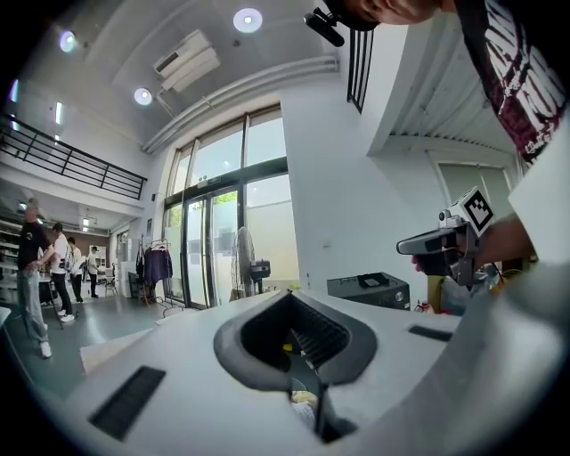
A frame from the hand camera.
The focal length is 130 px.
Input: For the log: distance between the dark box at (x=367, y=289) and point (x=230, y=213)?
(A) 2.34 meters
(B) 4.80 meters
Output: (A) 2.34 meters
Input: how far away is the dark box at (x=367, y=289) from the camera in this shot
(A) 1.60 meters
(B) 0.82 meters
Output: (B) 0.82 meters
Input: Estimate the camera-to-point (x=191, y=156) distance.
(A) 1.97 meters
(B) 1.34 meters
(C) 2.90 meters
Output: (C) 2.90 meters
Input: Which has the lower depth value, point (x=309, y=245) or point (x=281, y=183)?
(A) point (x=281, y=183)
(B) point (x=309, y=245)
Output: (B) point (x=309, y=245)
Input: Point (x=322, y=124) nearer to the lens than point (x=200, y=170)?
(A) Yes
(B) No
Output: (A) Yes
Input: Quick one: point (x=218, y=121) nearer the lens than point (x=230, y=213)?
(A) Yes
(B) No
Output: (B) No
